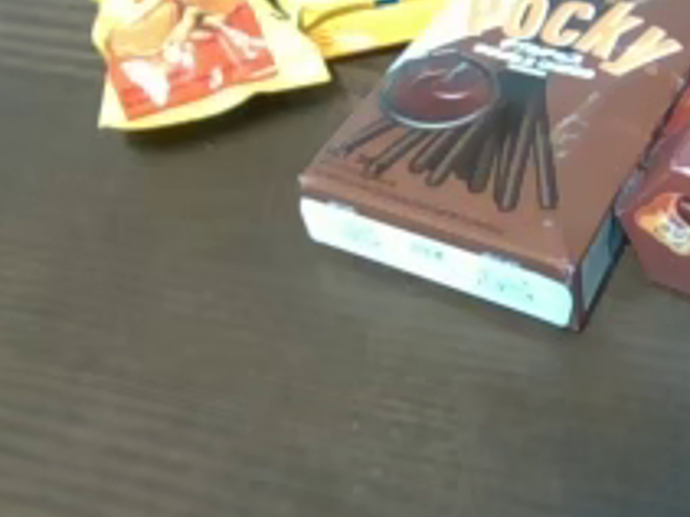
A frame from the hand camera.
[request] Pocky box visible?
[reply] yes
